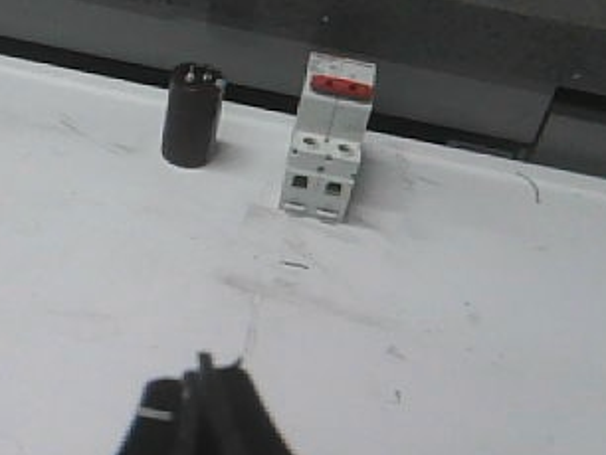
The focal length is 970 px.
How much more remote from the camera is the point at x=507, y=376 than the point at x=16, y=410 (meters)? 0.071 m
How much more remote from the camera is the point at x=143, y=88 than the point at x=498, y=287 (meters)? 0.083 m
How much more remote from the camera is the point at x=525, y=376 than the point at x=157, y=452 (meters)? 0.370 m
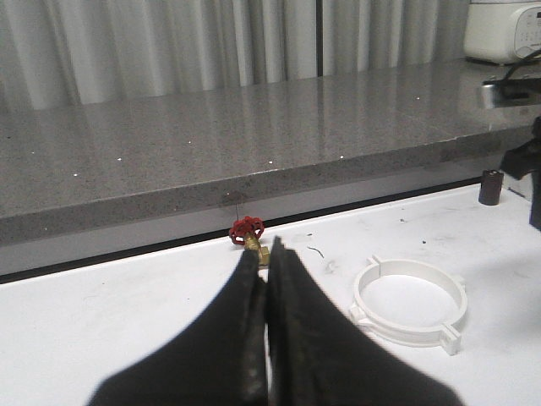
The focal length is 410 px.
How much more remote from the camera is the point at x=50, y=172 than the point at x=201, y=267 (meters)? 0.104 m
